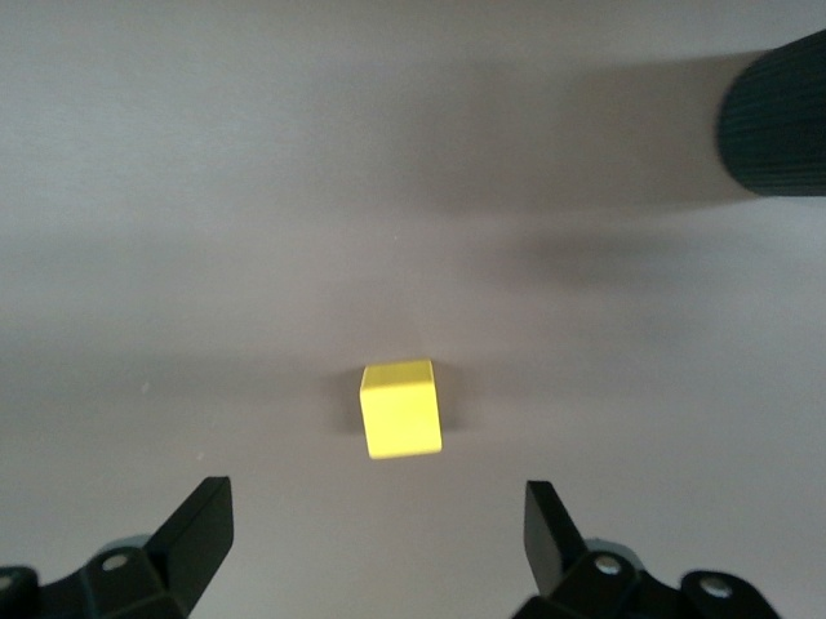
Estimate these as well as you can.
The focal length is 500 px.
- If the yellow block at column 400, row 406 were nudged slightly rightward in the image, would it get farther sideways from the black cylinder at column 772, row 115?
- no
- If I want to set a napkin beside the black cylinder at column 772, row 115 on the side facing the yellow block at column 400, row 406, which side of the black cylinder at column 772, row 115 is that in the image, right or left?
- left
